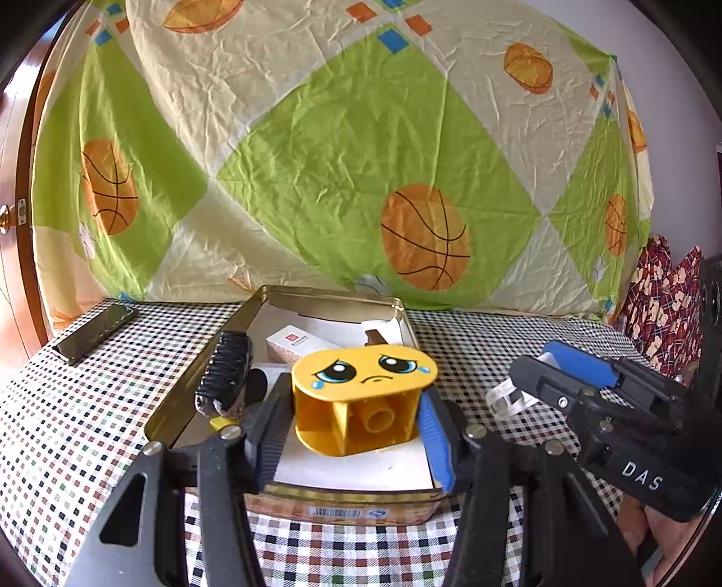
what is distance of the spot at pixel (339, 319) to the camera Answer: 0.394 metres
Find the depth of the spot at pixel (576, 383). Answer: 0.094 metres
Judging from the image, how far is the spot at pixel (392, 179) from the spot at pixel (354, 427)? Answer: 0.335 metres
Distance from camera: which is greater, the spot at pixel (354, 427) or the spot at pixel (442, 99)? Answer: the spot at pixel (442, 99)
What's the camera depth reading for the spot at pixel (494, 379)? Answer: 0.306 metres
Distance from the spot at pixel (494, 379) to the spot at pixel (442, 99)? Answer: 0.399 metres
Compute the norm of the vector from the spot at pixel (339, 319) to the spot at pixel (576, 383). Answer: 0.326 metres
